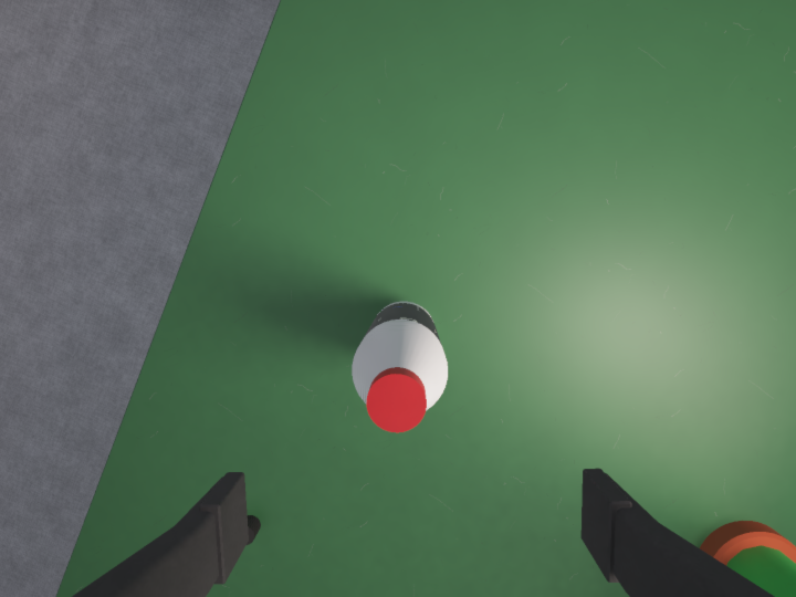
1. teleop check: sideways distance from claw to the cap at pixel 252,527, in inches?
6.0 in to the left.
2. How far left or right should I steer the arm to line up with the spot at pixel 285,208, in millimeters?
115 mm to the left.
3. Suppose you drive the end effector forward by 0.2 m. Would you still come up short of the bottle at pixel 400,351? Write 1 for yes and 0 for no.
0
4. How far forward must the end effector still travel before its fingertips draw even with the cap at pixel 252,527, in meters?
0.269 m.
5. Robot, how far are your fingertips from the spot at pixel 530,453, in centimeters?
32.9 cm.
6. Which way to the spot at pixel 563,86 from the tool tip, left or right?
Right.
